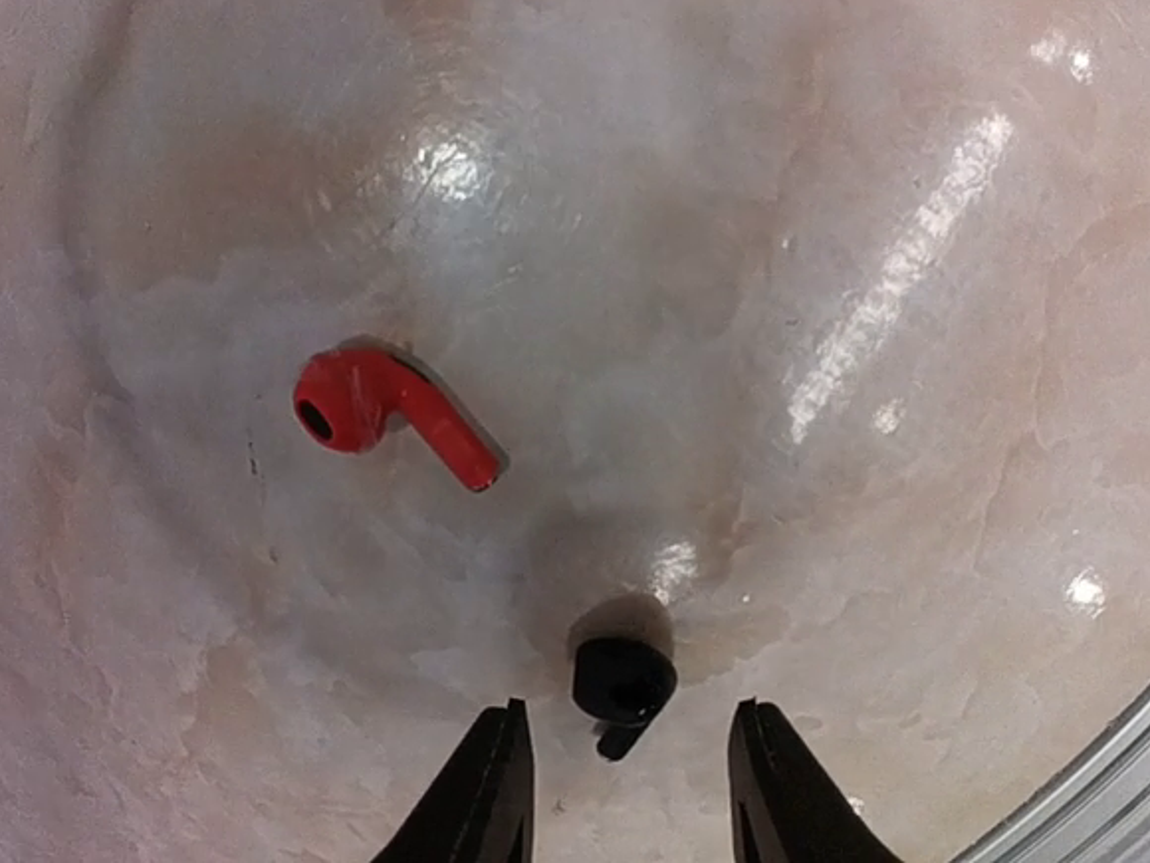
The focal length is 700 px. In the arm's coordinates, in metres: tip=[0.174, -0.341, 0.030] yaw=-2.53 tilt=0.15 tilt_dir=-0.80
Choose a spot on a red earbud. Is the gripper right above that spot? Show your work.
Red earbud: at (347, 391)
Where the gripper would land: (630, 666)
Error right in the picture ≈ -0.037 m
Error up in the picture ≈ 0.050 m
Picture right, in the arm's axes = (cos(yaw), sin(yaw)) = (cos(-2.53), sin(-2.53)) = (-0.819, -0.574)
Picture up, in the arm's axes = (-sin(yaw), cos(yaw)) = (0.574, -0.819)
Move = error right * picture right + error up * picture up = -0.037 * (-0.819, -0.574) + 0.050 * (0.574, -0.819) = (0.059, -0.020) m
New position = tip + move = (0.174, -0.341) + (0.059, -0.020) = (0.233, -0.361) m
Distance to move = sqrt(0.059^2 + (-0.020)^2) = 0.062 m
Lined up (within 0.02 m)? 0.062 >= 0.02, so no
